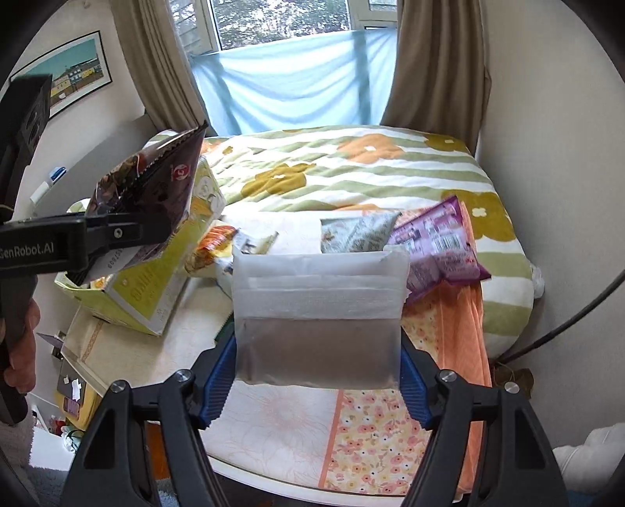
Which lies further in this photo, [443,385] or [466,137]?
[466,137]

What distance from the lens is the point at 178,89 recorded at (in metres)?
1.063

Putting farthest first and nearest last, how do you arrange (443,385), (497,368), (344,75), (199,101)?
(199,101) > (344,75) > (497,368) > (443,385)

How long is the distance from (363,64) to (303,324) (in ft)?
5.031

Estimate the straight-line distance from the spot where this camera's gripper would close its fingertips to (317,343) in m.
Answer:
0.037

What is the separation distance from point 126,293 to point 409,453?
0.362m

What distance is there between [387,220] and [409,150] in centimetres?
83.0

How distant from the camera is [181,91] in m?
1.090

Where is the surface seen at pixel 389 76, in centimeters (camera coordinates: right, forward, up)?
(45.0, 102.4, 112.0)

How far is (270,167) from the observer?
0.961 metres

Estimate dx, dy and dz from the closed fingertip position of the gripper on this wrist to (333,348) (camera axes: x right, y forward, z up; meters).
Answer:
(0.007, -0.036, 0.003)

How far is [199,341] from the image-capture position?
0.286 metres

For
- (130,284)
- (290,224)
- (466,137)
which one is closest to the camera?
(130,284)

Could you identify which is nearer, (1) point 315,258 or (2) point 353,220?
(1) point 315,258

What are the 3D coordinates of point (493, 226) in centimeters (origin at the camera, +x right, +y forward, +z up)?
(52.5, 54.4, 11.8)

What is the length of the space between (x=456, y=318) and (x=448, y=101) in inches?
50.69

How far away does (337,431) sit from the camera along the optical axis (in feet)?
0.661

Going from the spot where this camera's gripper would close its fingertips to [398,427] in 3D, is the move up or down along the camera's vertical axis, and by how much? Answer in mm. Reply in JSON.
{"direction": "down", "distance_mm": 128}

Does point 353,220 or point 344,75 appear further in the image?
point 344,75

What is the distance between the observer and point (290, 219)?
0.417m

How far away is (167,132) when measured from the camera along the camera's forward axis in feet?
3.915

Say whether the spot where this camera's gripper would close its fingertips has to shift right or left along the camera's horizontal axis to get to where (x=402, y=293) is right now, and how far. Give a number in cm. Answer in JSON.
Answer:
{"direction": "right", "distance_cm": 3.7}

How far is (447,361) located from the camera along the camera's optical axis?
0.225 meters

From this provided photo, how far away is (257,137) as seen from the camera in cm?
112.0

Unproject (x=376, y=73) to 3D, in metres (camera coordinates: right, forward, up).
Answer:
(0.371, 1.029, 1.138)

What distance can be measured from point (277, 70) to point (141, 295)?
1520 mm

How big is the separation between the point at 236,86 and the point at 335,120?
28.20 inches
